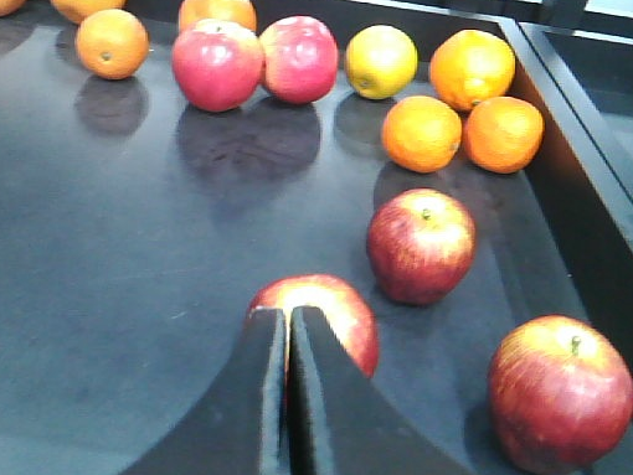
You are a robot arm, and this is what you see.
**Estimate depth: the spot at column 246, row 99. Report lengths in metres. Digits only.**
0.65

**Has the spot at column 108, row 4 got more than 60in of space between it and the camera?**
No.

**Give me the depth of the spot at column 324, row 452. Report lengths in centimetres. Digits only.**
7

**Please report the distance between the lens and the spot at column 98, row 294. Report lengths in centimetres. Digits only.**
43

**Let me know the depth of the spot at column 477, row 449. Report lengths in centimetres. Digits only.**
38

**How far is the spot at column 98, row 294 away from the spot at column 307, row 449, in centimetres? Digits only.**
38

